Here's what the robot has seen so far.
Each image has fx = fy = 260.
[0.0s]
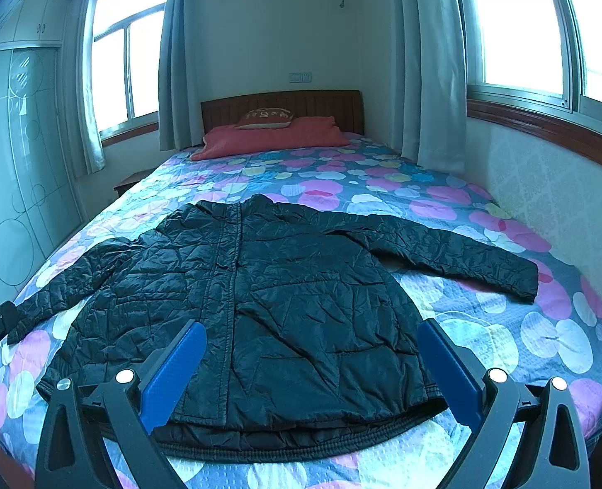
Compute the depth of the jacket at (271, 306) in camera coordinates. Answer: 331 millimeters
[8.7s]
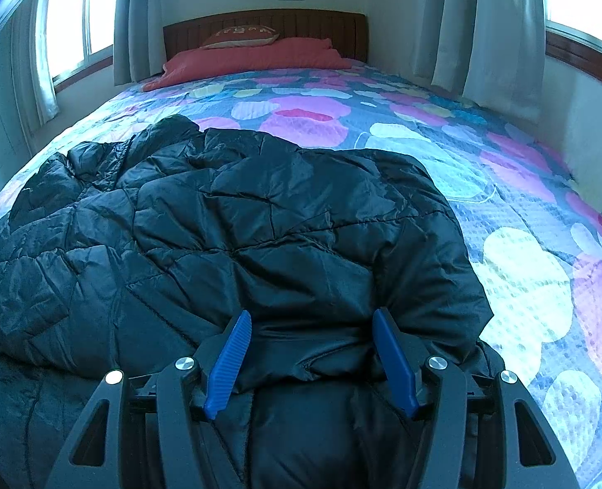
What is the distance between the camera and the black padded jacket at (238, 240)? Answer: 136 millimeters
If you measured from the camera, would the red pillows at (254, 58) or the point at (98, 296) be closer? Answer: the point at (98, 296)
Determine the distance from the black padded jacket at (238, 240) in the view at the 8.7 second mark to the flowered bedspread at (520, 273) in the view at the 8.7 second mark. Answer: 194 millimeters
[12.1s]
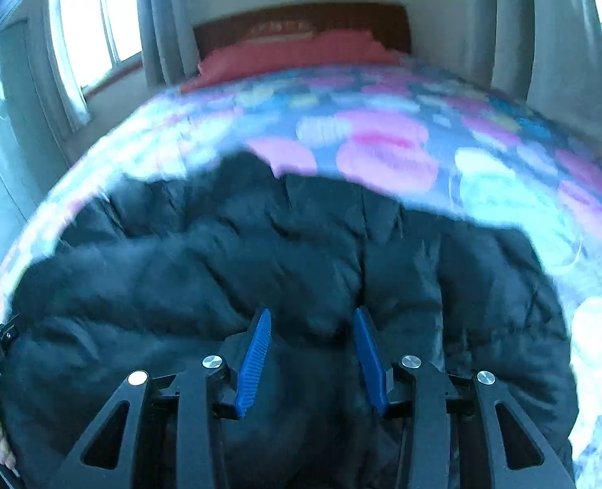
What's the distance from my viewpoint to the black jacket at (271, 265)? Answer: 152 millimeters
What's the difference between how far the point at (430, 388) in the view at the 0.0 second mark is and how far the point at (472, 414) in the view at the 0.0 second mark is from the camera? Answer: 147 millimeters
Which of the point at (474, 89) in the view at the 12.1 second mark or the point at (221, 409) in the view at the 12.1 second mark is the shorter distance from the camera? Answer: the point at (221, 409) in the view at the 12.1 second mark
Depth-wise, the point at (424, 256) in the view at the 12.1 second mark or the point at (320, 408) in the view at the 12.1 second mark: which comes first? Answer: the point at (320, 408) in the view at the 12.1 second mark
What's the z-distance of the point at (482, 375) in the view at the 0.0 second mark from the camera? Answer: 61 millimeters
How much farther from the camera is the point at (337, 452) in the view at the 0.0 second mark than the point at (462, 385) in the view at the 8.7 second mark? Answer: 117 millimeters
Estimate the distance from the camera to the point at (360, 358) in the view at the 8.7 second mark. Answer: 101 millimeters
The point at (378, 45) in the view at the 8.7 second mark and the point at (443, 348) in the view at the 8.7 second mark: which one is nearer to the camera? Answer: the point at (443, 348) in the view at the 8.7 second mark
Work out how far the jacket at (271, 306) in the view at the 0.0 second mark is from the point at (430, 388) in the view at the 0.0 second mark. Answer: 221 millimeters
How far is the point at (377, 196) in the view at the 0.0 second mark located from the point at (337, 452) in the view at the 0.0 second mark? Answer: 644 millimeters
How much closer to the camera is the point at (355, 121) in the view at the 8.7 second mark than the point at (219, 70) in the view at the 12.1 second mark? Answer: 562 millimeters
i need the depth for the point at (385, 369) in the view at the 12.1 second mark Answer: 69 millimeters
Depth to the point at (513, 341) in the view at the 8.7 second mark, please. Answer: 103 millimeters
